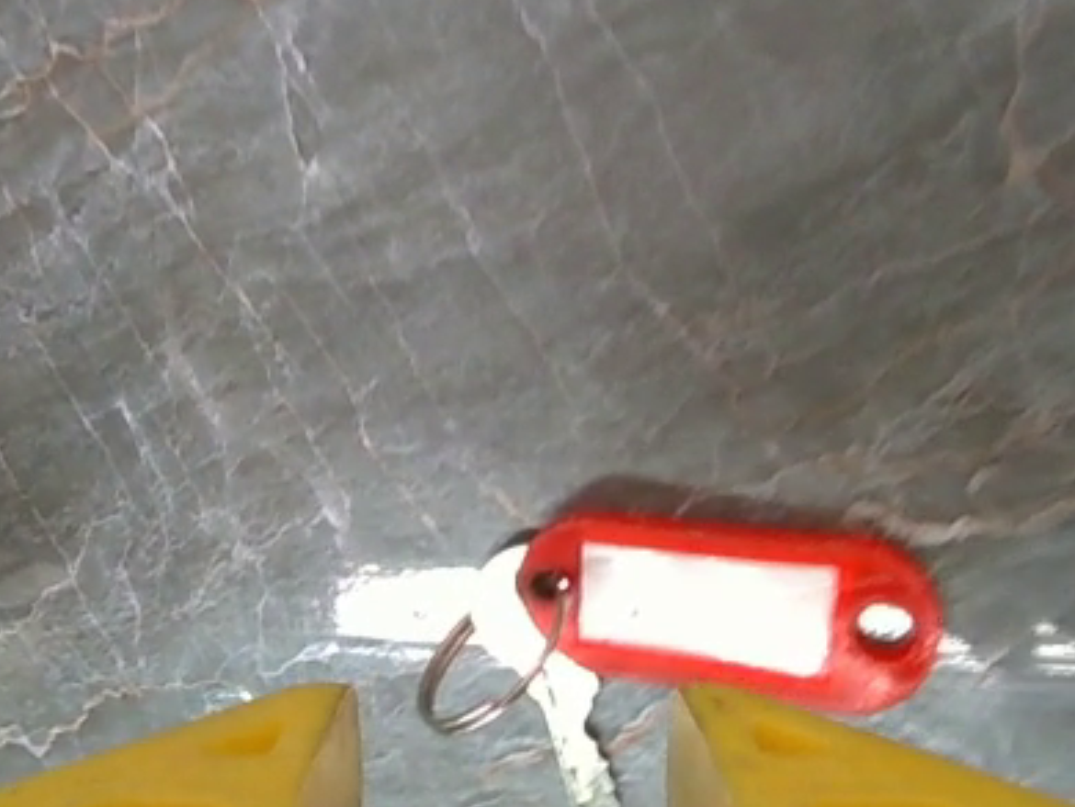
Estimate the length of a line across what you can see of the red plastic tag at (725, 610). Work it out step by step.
True size: about 4.9 cm
Edge pixels: (518, 589), (940, 632)
Size in the image = sqrt((940 - 518)^2 + (632 - 589)^2) = 424 px
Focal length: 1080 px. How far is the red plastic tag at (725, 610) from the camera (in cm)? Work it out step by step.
Depth = focal length * true size / size in the image = 1080 * 4.9 / 424 = 12.5 cm
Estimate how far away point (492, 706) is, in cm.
14.3
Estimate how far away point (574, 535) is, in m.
0.131
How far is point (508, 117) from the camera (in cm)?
12.8
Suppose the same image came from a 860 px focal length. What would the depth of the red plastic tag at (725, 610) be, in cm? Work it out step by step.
Depth = focal length * true size / size in the image = 860 * 4.9 / 424 = 9.9 cm
